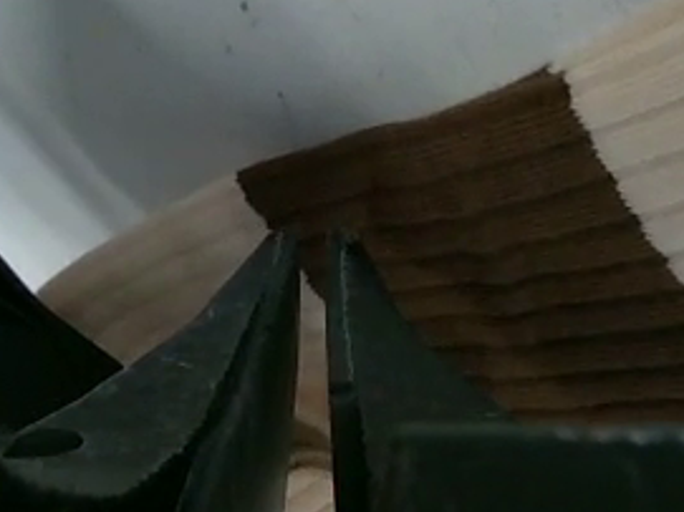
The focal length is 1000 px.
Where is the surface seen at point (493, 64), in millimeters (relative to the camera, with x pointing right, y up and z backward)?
(22, 28, -140)

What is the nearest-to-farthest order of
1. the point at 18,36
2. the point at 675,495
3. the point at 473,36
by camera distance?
the point at 675,495
the point at 473,36
the point at 18,36

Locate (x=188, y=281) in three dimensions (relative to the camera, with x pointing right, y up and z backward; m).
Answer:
(-0.030, -0.004, -0.194)

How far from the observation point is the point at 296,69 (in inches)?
6.33

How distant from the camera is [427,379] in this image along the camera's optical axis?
0.09 meters

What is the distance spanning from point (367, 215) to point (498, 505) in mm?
133

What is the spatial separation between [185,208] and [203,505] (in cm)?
11.0

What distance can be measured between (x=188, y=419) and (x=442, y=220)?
3.16 inches

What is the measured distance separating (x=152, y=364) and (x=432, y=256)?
0.246 ft

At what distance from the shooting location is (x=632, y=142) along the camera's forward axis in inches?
5.33

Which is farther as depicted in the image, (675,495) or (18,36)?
(18,36)

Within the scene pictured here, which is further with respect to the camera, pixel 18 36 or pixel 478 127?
pixel 18 36

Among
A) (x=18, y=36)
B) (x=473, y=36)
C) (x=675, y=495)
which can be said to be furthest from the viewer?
(x=18, y=36)

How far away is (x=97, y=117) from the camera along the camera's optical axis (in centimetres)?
19.6

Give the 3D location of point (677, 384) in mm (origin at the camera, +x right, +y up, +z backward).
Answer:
(52, -19, -156)

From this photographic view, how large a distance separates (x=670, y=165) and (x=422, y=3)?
0.136 feet

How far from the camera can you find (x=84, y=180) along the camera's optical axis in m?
0.21

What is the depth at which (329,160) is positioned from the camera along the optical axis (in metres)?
0.16

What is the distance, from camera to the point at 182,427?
0.273ft

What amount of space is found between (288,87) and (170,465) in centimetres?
9.9

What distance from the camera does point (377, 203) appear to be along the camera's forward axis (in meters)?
0.16

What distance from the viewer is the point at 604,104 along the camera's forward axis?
0.13 metres
